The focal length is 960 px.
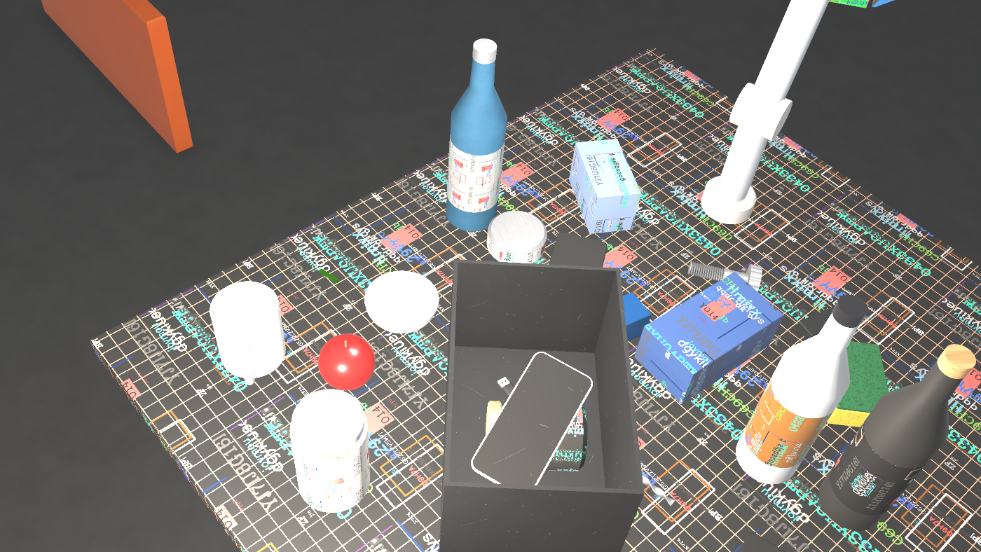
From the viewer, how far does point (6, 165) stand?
229.5 cm

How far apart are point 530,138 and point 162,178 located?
1.14 meters

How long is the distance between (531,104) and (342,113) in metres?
0.51

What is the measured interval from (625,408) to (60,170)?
176.4cm

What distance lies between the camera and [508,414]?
1.09 m

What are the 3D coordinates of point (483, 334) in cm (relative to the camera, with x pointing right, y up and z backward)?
(-1.0, -7.6, -124.6)

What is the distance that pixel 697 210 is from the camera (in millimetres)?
1471

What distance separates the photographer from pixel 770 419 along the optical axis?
1.09 metres

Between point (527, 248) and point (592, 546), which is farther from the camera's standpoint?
point (527, 248)

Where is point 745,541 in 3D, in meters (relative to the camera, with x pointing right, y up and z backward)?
(0.295, -0.307, -1.104)

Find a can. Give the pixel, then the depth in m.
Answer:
(516, 237), 1.358 m

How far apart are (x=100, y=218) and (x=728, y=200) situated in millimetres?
1473

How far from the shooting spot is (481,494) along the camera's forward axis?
3.151 feet

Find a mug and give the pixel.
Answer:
(245, 316)

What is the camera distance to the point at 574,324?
122.9 centimetres

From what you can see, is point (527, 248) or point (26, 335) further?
point (26, 335)

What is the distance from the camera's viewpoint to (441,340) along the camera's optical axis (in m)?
1.27

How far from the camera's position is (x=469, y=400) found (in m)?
1.21

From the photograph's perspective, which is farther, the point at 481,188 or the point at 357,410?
the point at 481,188
